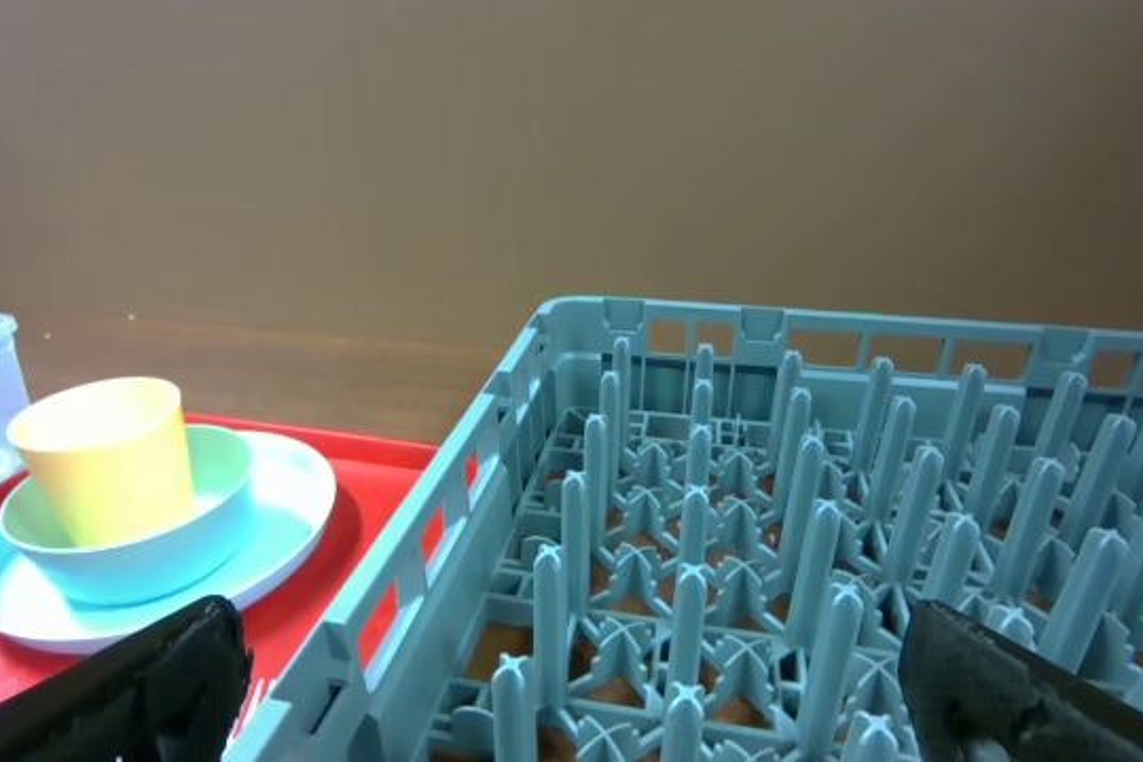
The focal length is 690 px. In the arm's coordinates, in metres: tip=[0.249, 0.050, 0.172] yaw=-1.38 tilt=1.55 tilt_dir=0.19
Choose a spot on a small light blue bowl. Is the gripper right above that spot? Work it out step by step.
Small light blue bowl: pixel (115, 574)
Spot straight below the gripper: below the image
Offset right in the image ~ -0.213 m
Offset up in the image ~ 0.175 m
Image right, in the arm's axes = (cos(yaw), sin(yaw)) = (cos(-1.38), sin(-1.38)) = (0.190, -0.982)
Image up, in the arm's axes = (-sin(yaw), cos(yaw)) = (0.982, 0.190)
Move = offset right * image right + offset up * image up = -0.213 * (0.190, -0.982) + 0.175 * (0.982, 0.190) = (0.131, 0.242) m
Goal = tip + move = (0.249, 0.050) + (0.131, 0.242) = (0.380, 0.292) m
Distance to move = sqrt(0.131**2 + 0.242**2) = 0.275 m
Lined up (within 0.02 m)? 0.275 >= 0.02, so no
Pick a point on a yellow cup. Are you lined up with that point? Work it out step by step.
Yellow cup: pixel (100, 437)
Spot straight below the gripper: below the image
Offset right in the image ~ -0.233 m
Offset up in the image ~ 0.217 m
Image right, in the arm's axes = (cos(yaw), sin(yaw)) = (cos(-1.38), sin(-1.38)) = (0.190, -0.982)
Image up, in the arm's axes = (-sin(yaw), cos(yaw)) = (0.982, 0.190)
Move = offset right * image right + offset up * image up = -0.233 * (0.190, -0.982) + 0.217 * (0.982, 0.190) = (0.169, 0.270) m
Goal = tip + move = (0.249, 0.050) + (0.169, 0.270) = (0.418, 0.320) m
Distance to move = sqrt(0.169**2 + 0.270**2) = 0.319 m
Lined up (within 0.02 m)? 0.319 >= 0.02, so no
